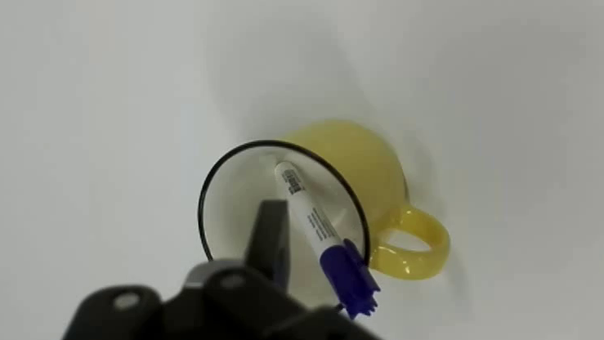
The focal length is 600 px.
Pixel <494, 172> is 0 centimetres above the tabletop.
